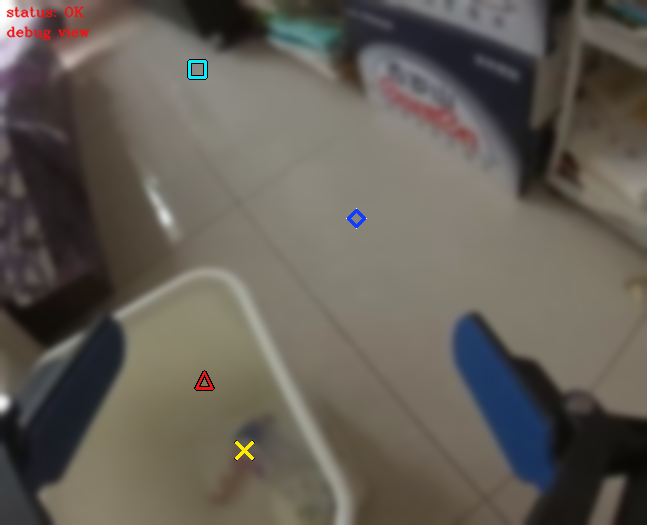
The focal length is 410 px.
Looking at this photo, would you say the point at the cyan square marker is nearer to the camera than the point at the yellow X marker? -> No.
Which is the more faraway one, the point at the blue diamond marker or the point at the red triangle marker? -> point at the blue diamond marker
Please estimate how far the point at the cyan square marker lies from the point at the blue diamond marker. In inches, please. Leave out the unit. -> 29.5
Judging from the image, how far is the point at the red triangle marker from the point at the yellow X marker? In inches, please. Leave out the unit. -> 4.0
